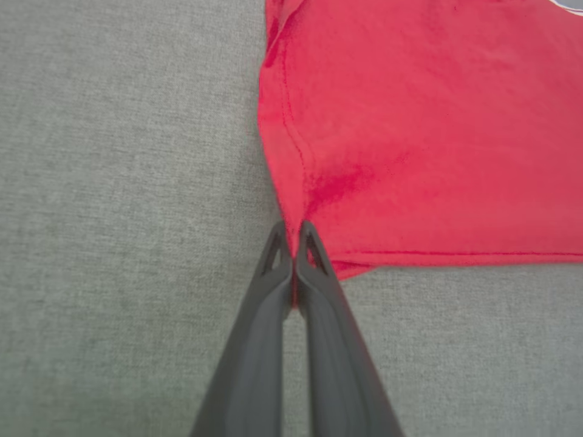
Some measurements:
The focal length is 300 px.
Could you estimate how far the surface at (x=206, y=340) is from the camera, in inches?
Estimated at 5.1 inches.

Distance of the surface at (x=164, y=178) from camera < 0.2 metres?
Yes.

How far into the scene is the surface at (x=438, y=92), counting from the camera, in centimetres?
About 18.6 centimetres.

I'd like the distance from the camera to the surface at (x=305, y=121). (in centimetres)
Approximately 15.8 centimetres.

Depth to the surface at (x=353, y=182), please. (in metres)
About 0.149 metres from the camera.

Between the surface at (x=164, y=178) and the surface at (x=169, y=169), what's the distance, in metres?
I get 0.005 metres.

